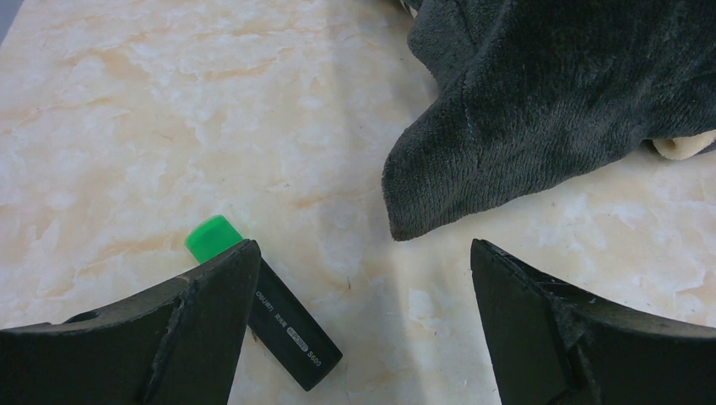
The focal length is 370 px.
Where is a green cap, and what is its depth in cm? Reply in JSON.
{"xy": [214, 235], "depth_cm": 20.1}
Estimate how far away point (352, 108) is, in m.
0.267
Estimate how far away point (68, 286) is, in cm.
20.3
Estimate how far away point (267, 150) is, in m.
0.249
